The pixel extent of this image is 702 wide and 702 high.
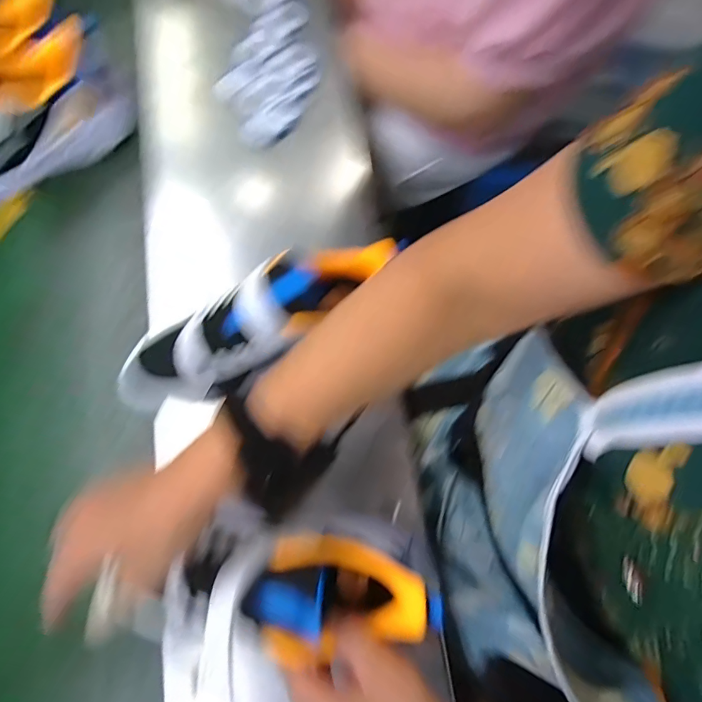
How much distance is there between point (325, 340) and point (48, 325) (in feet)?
2.276

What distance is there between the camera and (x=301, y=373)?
0.247 meters

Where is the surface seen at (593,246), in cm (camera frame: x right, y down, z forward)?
(9.6, -4.1, 17.0)

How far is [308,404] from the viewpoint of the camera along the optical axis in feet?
0.815

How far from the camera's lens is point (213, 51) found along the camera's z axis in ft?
1.763

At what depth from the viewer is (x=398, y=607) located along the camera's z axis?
0.291 meters

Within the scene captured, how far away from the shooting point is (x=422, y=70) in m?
0.463

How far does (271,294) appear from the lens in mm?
334

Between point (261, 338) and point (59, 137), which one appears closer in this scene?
point (261, 338)

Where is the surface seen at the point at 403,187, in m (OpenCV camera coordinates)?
(0.078, -0.243, 0.633)

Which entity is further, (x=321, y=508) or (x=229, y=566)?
(x=321, y=508)

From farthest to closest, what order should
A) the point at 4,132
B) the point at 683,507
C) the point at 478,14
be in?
1. the point at 4,132
2. the point at 478,14
3. the point at 683,507

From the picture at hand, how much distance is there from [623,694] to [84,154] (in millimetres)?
671

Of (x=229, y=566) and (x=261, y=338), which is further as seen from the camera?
(x=261, y=338)

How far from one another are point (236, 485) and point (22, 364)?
641 mm

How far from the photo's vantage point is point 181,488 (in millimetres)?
242

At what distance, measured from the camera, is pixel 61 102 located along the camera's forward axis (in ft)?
1.470

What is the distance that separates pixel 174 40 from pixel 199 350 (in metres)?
0.435

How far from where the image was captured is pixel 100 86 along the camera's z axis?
456 mm

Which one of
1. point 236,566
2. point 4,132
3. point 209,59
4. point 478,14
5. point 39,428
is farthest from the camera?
point 39,428

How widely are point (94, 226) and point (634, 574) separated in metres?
0.890

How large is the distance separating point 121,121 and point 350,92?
0.271 meters

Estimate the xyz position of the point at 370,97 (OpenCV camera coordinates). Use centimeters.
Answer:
(2.5, -33.1, 55.8)
